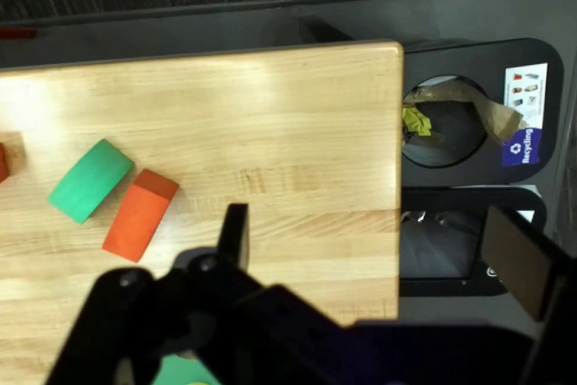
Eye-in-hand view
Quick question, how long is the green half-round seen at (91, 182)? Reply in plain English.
Best guess, 7.2cm.
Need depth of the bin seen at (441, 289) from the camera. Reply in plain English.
Approximately 102.7cm.
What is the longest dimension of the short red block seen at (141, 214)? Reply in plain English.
It's 8.1cm long.
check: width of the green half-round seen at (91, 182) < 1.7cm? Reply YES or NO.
NO
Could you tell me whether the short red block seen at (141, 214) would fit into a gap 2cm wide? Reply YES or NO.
NO
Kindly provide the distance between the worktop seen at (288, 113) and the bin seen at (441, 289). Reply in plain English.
80.8cm
